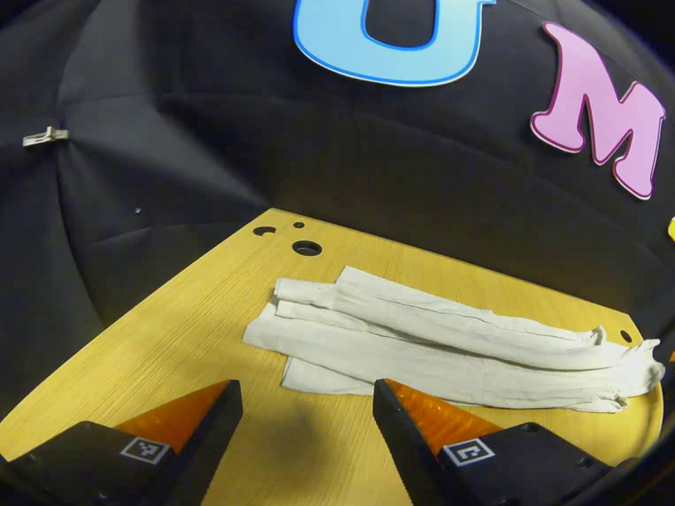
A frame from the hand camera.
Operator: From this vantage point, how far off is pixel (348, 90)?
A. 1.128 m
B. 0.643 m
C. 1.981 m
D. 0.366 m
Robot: D.
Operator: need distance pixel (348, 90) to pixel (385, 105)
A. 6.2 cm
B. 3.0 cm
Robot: A.
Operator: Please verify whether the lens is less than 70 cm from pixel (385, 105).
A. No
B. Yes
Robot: B.
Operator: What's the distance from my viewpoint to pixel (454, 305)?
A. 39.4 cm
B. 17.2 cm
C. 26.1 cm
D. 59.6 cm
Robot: A.
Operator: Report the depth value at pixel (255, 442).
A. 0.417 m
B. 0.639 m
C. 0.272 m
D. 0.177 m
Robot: D.
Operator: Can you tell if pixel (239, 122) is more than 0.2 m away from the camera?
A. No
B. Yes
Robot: B.
